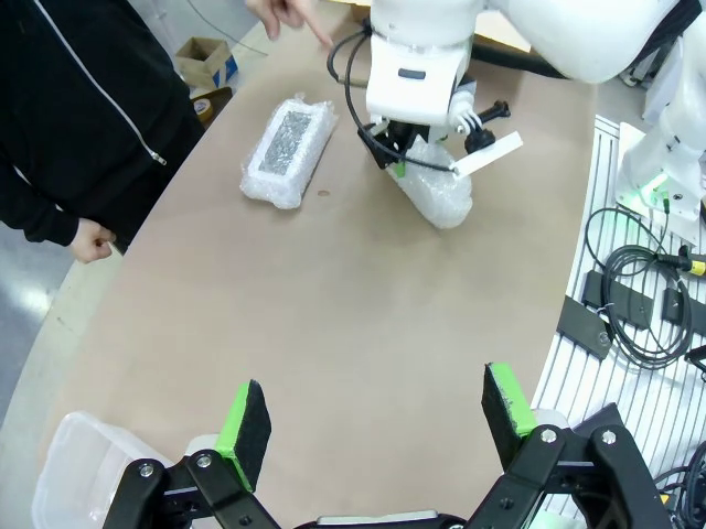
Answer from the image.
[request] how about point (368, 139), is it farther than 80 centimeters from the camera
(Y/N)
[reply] N
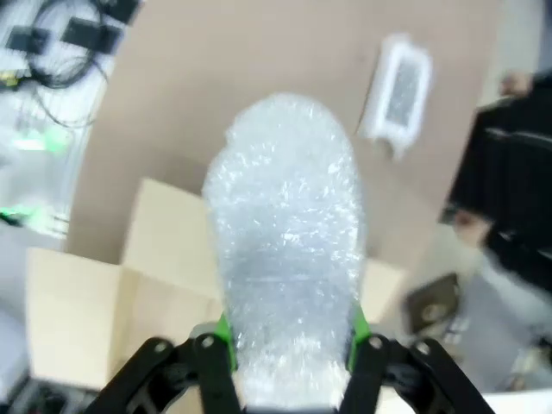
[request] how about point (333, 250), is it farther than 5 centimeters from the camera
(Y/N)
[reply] Y
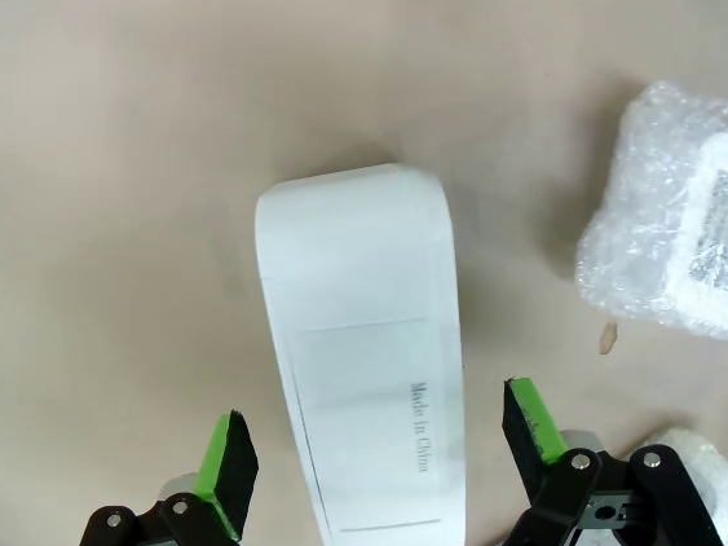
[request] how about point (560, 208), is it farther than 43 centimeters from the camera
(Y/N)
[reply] N
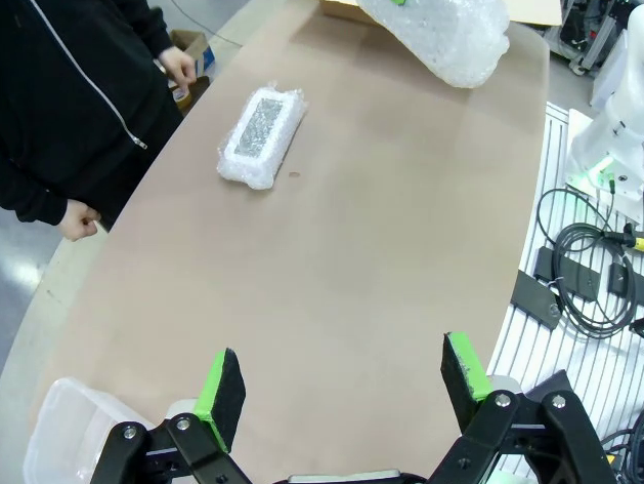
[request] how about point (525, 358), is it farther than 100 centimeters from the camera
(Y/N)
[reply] N
